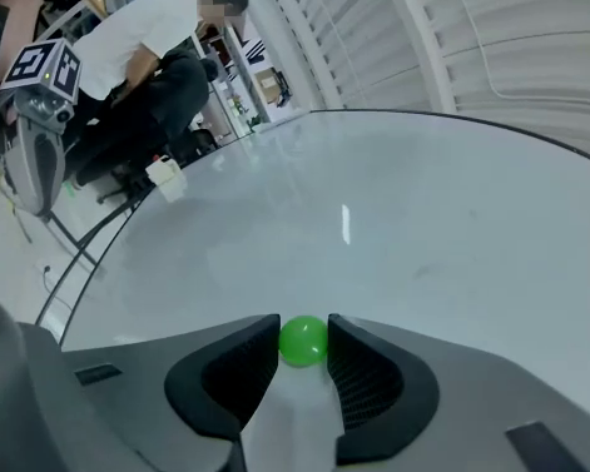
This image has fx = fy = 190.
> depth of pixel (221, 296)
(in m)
Around 0.179 metres.
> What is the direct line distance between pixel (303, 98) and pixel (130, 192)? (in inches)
Around 109.3 inches.
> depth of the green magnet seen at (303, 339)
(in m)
Around 0.103 metres.
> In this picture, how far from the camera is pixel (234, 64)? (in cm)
Around 207.6 centimetres.
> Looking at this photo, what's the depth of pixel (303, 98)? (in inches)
Around 103.2 inches.
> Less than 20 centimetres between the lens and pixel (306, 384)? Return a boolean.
True
